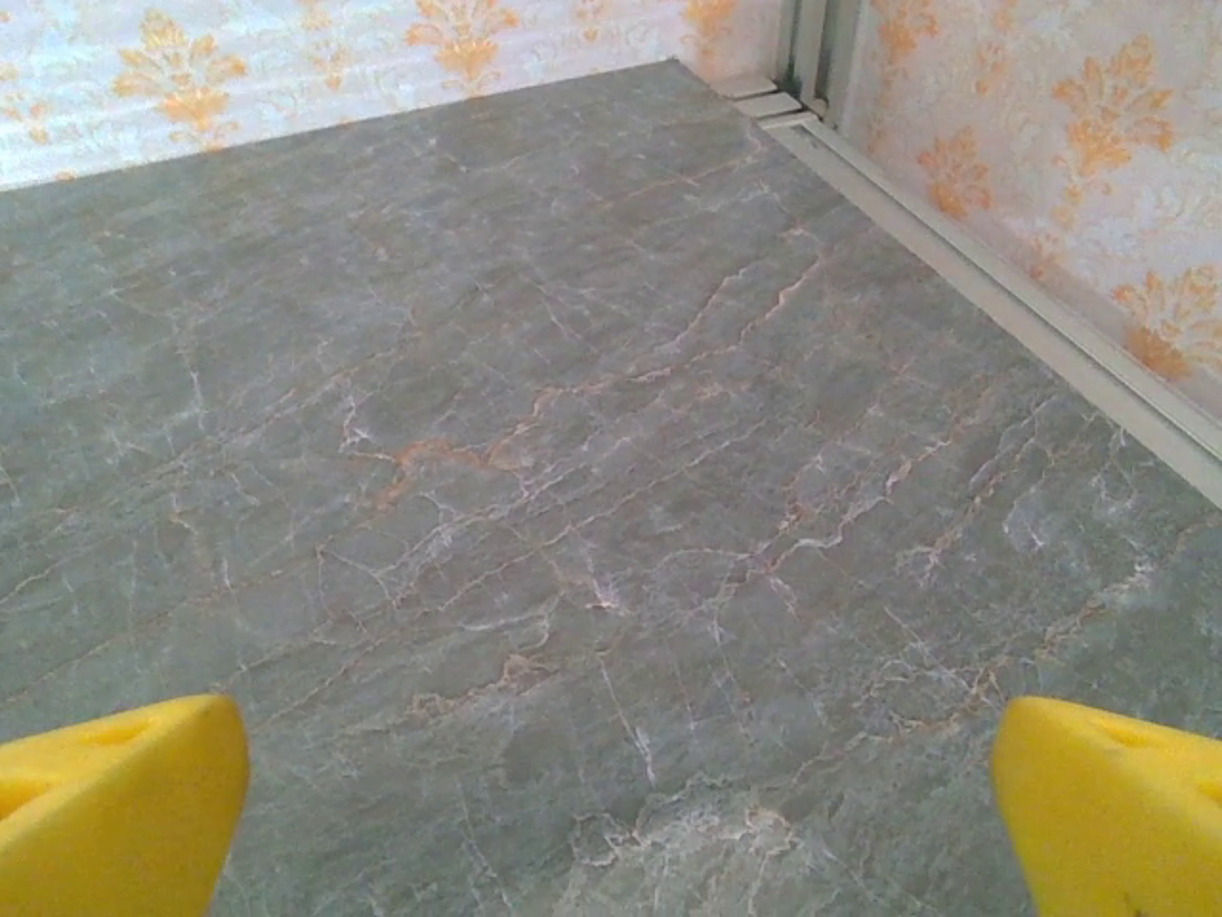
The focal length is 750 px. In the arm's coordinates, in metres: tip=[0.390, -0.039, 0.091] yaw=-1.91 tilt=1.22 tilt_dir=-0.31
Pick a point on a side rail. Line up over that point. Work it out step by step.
Side rail: pixel (1012, 306)
Spot straight below the gripper: (648, 892)
Offset right in the picture ≈ 0.147 m
Offset up in the picture ≈ 0.203 m
Picture right, in the arm's axes = (cos(yaw), sin(yaw)) = (cos(-1.91), sin(-1.91)) = (-0.333, -0.943)
Picture up, in the arm's axes = (-sin(yaw), cos(yaw)) = (0.943, -0.333)
Move = offset right × picture right + offset up × picture up = 0.147 × (-0.333, -0.943) + 0.203 × (0.943, -0.333) = (0.142, -0.206) m
Target = tip + move = (0.390, -0.039) + (0.142, -0.206) = (0.532, -0.245) m
Length of the move = √(0.142² + (-0.206)²) = 0.250 m
Already lined up (within 0.02 m)? 0.250 ≥ 0.02, so no
